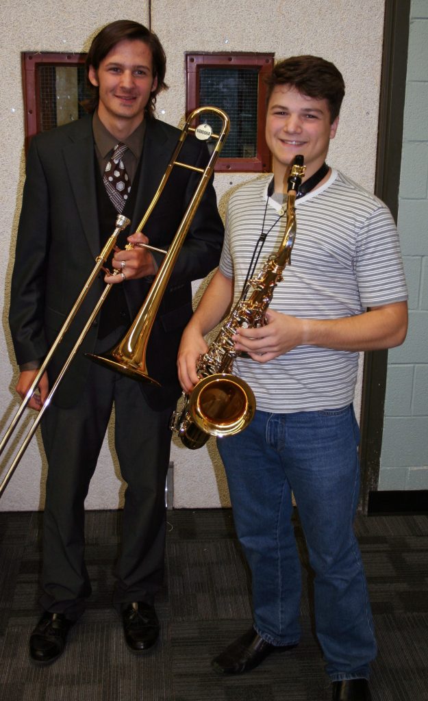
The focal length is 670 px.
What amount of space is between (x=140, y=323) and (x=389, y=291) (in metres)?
0.72

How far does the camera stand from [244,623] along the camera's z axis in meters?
2.42

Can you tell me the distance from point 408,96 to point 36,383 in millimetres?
1990

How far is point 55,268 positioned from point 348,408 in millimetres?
1017

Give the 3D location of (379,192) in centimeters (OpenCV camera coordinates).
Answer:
(71, -68, 292)

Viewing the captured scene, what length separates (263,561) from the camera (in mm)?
2088

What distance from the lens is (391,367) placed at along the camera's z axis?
3.11 metres

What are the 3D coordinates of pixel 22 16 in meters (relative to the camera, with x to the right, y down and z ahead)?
(-0.77, -1.34, 2.71)

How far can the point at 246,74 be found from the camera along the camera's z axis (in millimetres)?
2855

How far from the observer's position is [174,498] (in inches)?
128

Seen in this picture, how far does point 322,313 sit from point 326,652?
1016 mm

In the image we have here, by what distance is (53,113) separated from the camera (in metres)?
2.82

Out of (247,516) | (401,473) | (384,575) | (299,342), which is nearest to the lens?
(299,342)

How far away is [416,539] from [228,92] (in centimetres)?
211

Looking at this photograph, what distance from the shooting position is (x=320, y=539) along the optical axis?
187cm

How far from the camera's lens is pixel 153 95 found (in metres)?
2.19

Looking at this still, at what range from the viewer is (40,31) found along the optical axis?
2.73 metres

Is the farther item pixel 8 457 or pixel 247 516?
pixel 8 457

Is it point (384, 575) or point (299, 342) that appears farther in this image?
point (384, 575)

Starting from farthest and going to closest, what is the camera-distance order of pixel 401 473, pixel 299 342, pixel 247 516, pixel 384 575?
pixel 401 473 > pixel 384 575 > pixel 247 516 > pixel 299 342

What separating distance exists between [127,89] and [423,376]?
74.7 inches

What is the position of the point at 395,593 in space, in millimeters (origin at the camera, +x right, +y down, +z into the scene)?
(694, 928, 2580)

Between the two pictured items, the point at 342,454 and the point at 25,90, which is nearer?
the point at 342,454
